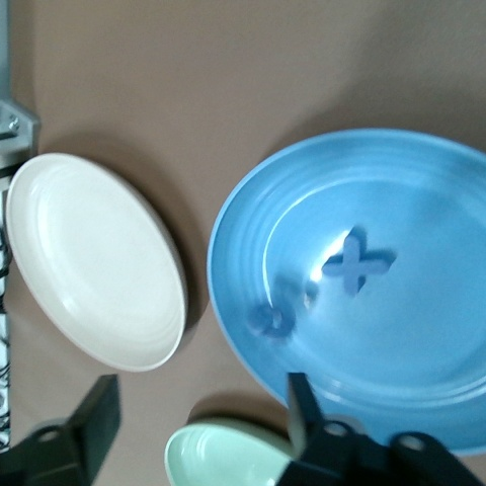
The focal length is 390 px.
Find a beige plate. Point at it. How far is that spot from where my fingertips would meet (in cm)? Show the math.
Where the fingertips would meet: pixel (203, 387), depth ≈ 16.4 cm
Beige plate: pixel (96, 263), depth ≈ 34.7 cm
Ahead = object depth - fingertip depth = 34.7 - 16.4 = 18.3 cm
Right of the fingertips ≈ -10.7 cm
Down from the fingertips ≈ -4.3 cm
Distance = sqrt(ahead^2 + right^2 + down^2) = sqrt(18.3^2 + (-10.7)^2 + (-4.3)^2) = 21.6 cm
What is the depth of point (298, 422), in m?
0.130
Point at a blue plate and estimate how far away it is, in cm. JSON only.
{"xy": [470, 335], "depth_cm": 20.7}
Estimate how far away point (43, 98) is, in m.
0.306
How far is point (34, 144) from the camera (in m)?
0.326
